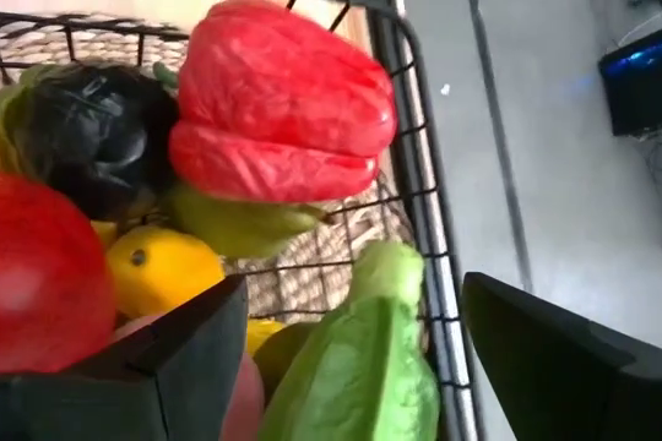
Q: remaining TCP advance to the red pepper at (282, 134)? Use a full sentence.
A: The forward offset of the red pepper at (282, 134) from the gripper's fingertips along the tool axis is 3.4 centimeters.
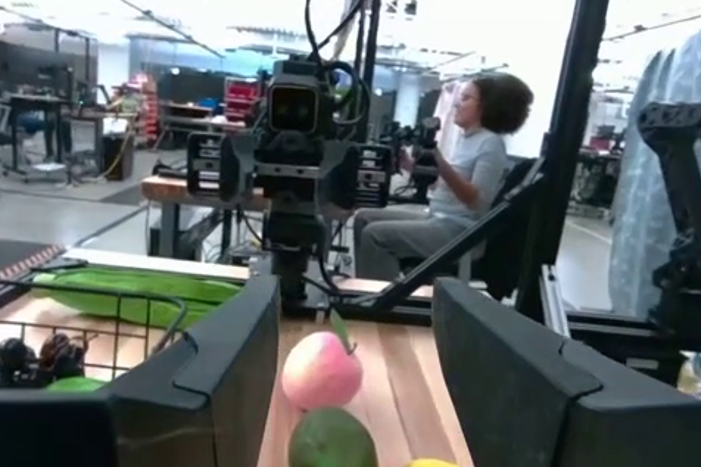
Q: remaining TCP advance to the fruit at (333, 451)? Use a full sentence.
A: The forward offset of the fruit at (333, 451) from the gripper's fingertips along the tool axis is 17.1 centimeters.
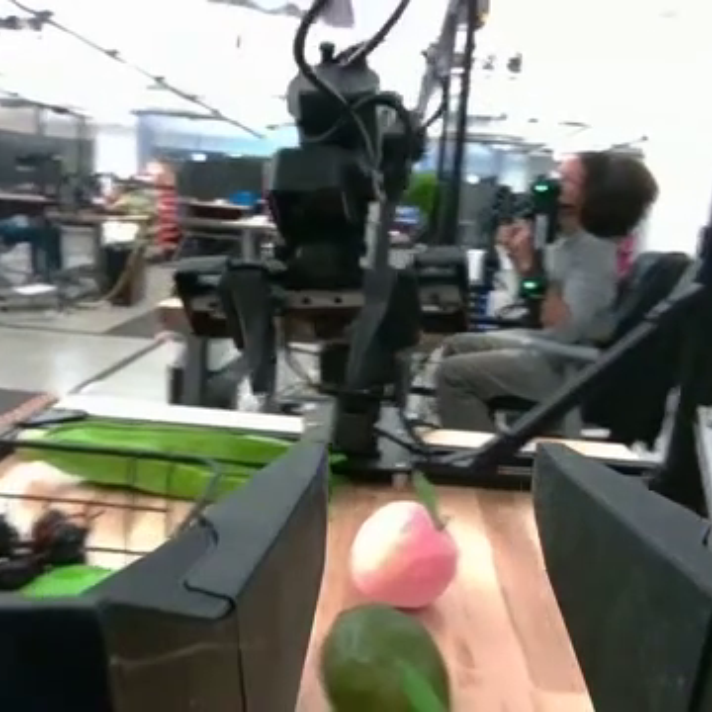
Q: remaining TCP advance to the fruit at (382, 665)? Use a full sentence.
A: The forward offset of the fruit at (382, 665) from the gripper's fingertips along the tool axis is 17.3 centimeters.
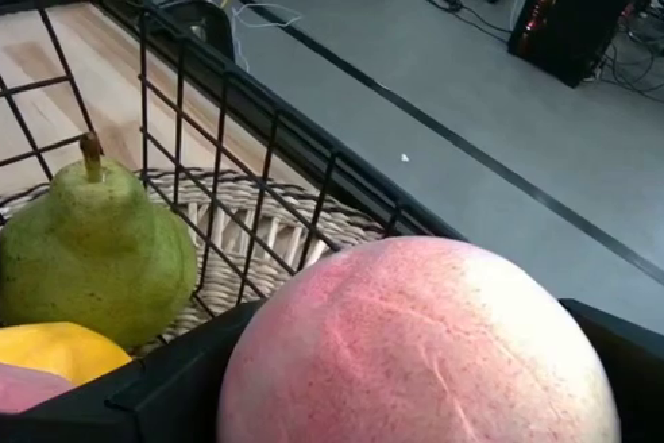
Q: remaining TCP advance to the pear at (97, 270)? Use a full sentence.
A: The forward offset of the pear at (97, 270) from the gripper's fingertips along the tool axis is 5.1 centimeters.
